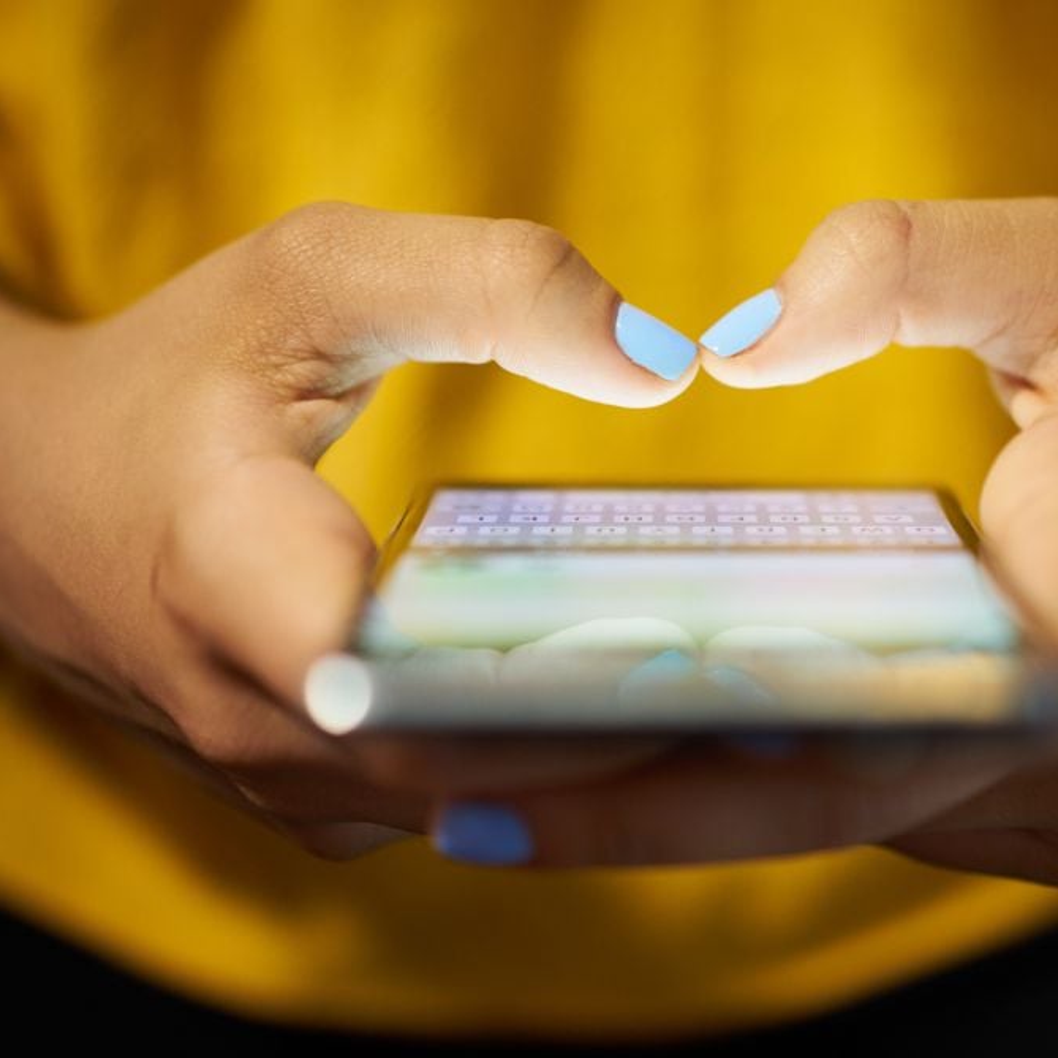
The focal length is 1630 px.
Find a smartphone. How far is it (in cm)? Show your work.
Location: (676, 612)
Edge pixels: (358, 622), (1014, 612)
Apparent size = sqrt((1014 - 358)^2 + (622 - 612)^2) = 656 px
Real size: about 6.8 cm
Depth = focal length * real size / apparent size = 1630 * 6.8 / 656 = 16.9 cm
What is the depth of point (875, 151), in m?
0.211
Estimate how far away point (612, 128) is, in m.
0.211
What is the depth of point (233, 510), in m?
0.177
